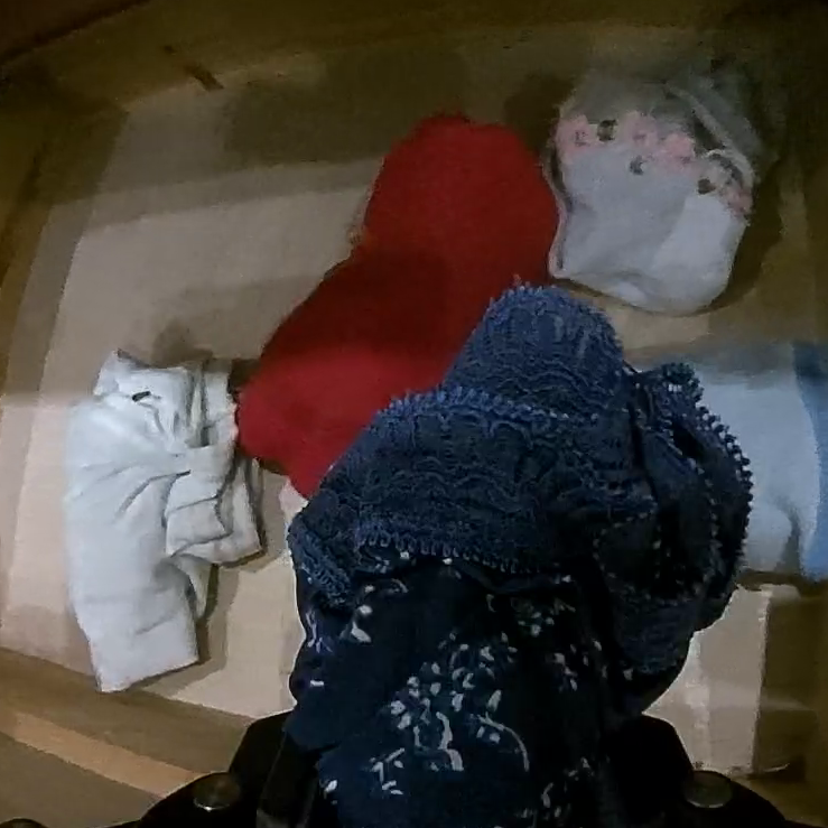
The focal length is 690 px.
camera depth of the blue cloth seen at [515, 555]: 3.1 inches.
true width of the blue cloth seen at [515, 555]: 2.1 inches.
